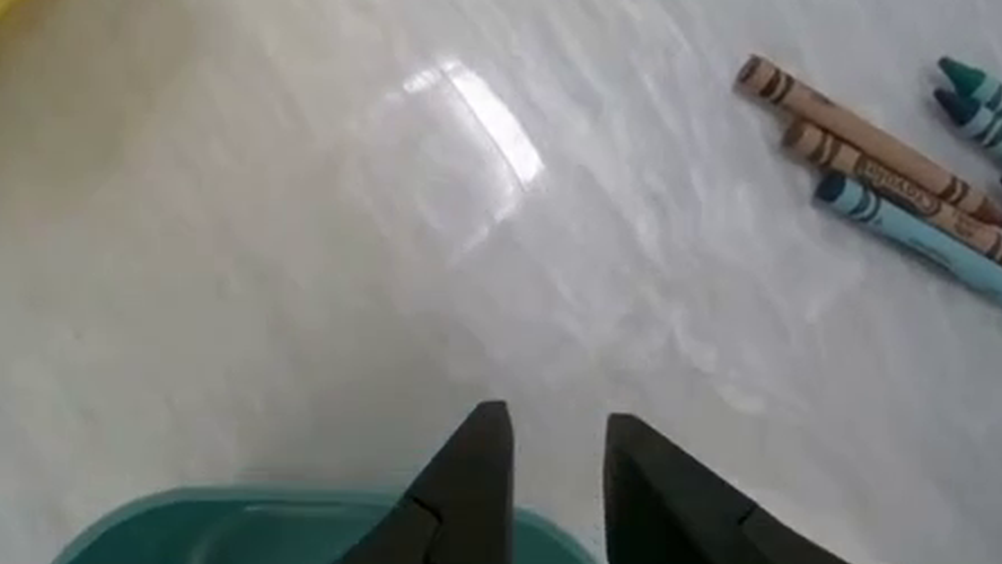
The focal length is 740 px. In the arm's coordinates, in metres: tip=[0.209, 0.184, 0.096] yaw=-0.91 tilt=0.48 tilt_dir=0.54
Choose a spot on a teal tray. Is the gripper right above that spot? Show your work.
Teal tray: pixel (215, 544)
Going straight down, the gripper lands at: (521, 430)
Offset right in the picture ≈ -0.075 m
Offset up in the picture ≈ -0.028 m
Picture right, in the arm's axes = (cos(yaw), sin(yaw)) = (cos(-0.91), sin(-0.91)) = (0.614, -0.790)
Picture up, in the arm's axes = (-sin(yaw), cos(yaw)) = (0.790, 0.614)
Move = offset right × picture right + offset up × picture up = -0.075 × (0.614, -0.790) + (-0.028) × (0.790, 0.614) = (-0.068, 0.042) m
Target = tip + move = (0.209, 0.184) + (-0.068, 0.042) = (0.141, 0.226) m
Length of the move = √((-0.068)² + 0.042²) = 0.080 m
Lined up (within 0.02 m)? 0.080 ≥ 0.02, so no
